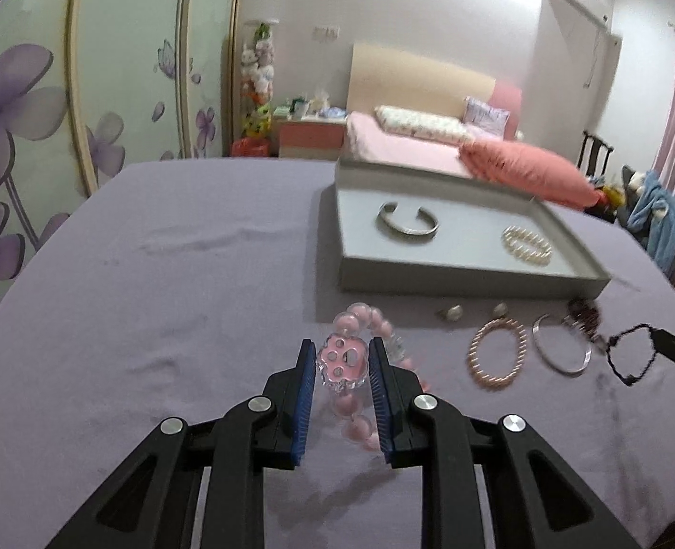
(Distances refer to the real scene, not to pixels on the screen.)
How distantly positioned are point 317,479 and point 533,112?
2.945m

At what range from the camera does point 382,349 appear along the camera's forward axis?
0.109 metres

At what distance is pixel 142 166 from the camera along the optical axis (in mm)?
388

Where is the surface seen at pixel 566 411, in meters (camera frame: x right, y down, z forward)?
(0.173, 0.104, 0.153)

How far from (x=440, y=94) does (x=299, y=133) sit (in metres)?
1.118

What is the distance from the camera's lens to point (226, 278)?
8.76 inches

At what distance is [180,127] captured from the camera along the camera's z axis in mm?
1192

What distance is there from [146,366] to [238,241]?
0.464 ft

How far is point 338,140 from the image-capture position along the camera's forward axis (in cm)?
181.5

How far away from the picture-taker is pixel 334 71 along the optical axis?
1.765 m

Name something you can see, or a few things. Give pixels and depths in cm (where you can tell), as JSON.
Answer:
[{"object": "white pearl bracelet", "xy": [527, 246]}, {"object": "silver bangle", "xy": [562, 351]}, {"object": "silver cuff", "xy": [407, 222]}, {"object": "pink bead bracelet", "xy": [343, 363]}, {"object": "grey tray", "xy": [462, 279], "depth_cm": 21.8}, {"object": "pink pearl bracelet", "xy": [498, 354]}]

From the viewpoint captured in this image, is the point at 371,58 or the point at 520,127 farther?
the point at 520,127

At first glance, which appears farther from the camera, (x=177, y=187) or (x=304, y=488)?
(x=177, y=187)

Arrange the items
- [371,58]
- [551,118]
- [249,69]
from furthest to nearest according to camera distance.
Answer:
[551,118] > [371,58] > [249,69]

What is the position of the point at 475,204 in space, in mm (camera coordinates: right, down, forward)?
(196, -100, 377)

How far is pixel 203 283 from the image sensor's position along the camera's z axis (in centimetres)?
21.6

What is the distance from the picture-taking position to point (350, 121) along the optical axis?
1.796 meters

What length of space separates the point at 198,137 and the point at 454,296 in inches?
65.78
